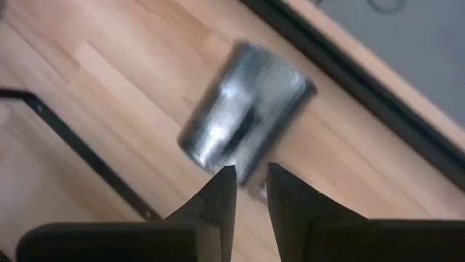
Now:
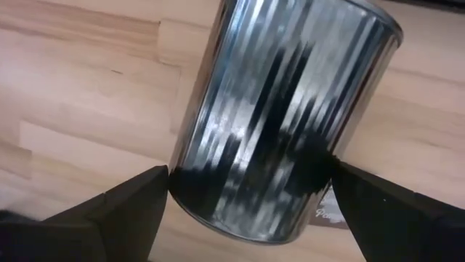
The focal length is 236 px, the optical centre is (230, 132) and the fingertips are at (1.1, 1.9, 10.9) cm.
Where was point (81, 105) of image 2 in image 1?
[132, 52]
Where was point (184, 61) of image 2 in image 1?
[210, 58]
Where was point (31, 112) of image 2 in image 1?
[96, 40]
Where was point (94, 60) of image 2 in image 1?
[156, 28]
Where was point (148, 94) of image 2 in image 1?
[178, 66]
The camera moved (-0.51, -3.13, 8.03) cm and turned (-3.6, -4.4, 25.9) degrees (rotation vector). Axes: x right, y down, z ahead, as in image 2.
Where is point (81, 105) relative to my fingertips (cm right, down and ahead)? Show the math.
Match in image 1: (132, 52)
Lens distortion: small
Corrected for the turn = (132, 52) rotated by (3.6, 4.4, -25.9) degrees = (123, 85)
Parallax in x = 123 - 81 = 42 px
Pixels from centre = 123 - 230 = -107 px
Depth = (focal length × move right - pixels from centre × move ahead) / parallax = (236 × (-0.51) - (-107) × 8.03) / 42 = (-120.36 - (-859.21)) / 42 = 738.85 / 42 = 17.6 cm
Right of the camera = (x - centre x) × depth / focal length = (81 - 230) × 17.6 / 236 = -11.1 cm
Down from the camera = (y - centre y) × depth / focal length = (105 - 132) × 17.6 / 236 = -2.0 cm
From the fingertips = (right, down, depth) - fingertips = (-11.1, -2.0, 17.6) - (1.1, 1.9, 10.9) = (-12.2, -3.9, 6.7) cm
Would the fingertips close on that exact spot? no
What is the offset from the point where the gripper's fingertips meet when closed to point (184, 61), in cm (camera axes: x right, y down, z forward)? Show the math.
Match in image 1: (210, 58)
Lens distortion: small
Corrected for the turn = (210, 58) rotated by (3.6, 4.4, -25.9) degrees = (193, 55)
Parallax in x = 193 - 184 = 9 px, too small to triangulate
Estimated depth ≈ 15.6 cm
Right of the camera = (x - centre x) × depth / focal length = (184 - 230) × 15.6 / 236 = -3.0 cm
Down from the camera = (y - centre y) × depth / focal length = (61 - 132) × 15.6 / 236 = -4.7 cm
From the fingertips = (right, down, depth) - fingertips = (-3.0, -4.7, 15.6) - (1.1, 1.9, 10.9) = (-4.1, -6.6, 4.7) cm
Would the fingertips close on that exact spot? no
